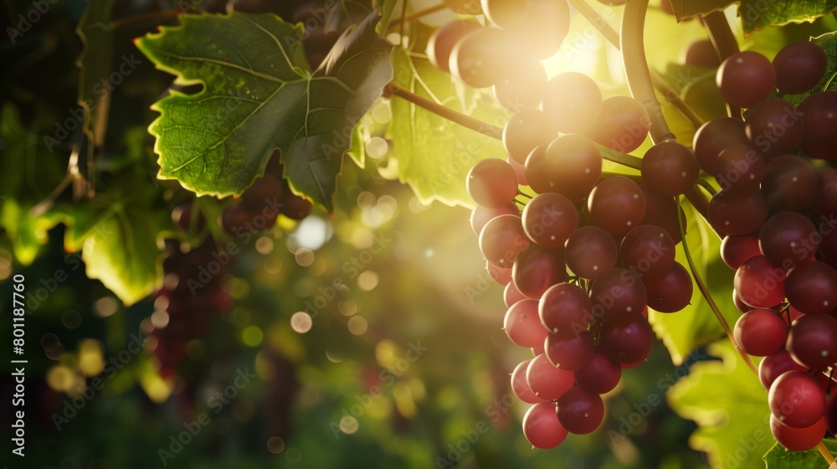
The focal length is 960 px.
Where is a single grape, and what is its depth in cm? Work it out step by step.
Pixel: (565, 167)
Edge pixels: (526, 172), (601, 162)
Apparent span = sqrt((601 - 526)**2 + (172 - 162)**2) = 76 px
True span ~ 2.4 cm
Distance = focal length * true span / apparent span = 960 * 2.4 / 76 = 30.3 cm
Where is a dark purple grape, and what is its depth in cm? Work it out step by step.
Pixel: (746, 79)
Edge pixels: (718, 88), (772, 69)
Apparent span = sqrt((772 - 718)**2 + (88 - 69)**2) = 57 px
True span ~ 1.8 cm
Distance = focal length * true span / apparent span = 960 * 1.8 / 57 = 30.3 cm
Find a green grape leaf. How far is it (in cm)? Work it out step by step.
Pixel: (260, 101)
Edge pixels: (155, 109), (388, 81)
Apparent span = sqrt((388 - 155)**2 + (109 - 81)**2) = 235 px
True span ~ 9.1 cm
Distance = focal length * true span / apparent span = 960 * 9.1 / 235 = 37.2 cm
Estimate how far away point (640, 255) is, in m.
0.301
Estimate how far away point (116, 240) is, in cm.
53.9
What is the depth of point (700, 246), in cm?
40.4
